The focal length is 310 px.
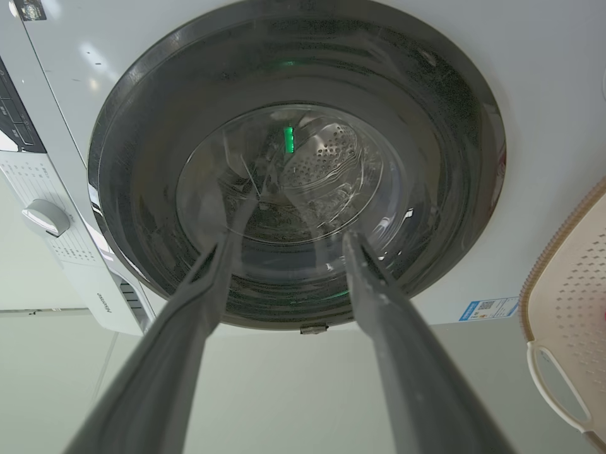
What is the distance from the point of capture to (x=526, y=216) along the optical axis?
0.481 meters

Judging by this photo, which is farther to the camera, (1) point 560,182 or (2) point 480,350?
(2) point 480,350

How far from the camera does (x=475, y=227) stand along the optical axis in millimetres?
429

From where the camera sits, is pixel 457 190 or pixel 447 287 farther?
pixel 447 287

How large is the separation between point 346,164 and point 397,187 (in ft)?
0.239

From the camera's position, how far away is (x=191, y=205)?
0.409 metres

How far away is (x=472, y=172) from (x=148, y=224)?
15.81 inches

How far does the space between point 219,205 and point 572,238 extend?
1.542 ft

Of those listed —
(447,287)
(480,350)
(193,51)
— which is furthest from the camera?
(480,350)

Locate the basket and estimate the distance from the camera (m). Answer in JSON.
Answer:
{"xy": [576, 264], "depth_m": 0.443}

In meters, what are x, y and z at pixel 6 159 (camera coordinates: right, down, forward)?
(-0.372, -0.085, 0.358)

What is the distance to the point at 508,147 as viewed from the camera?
1.304 ft

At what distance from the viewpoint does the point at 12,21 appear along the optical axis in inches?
10.18

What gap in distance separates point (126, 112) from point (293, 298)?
37.2cm

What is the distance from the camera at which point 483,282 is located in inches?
22.62

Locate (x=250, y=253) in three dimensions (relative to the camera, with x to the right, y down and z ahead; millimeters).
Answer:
(-86, 42, 505)

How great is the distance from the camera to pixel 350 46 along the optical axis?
0.893 feet

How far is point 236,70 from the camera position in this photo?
27.7 centimetres
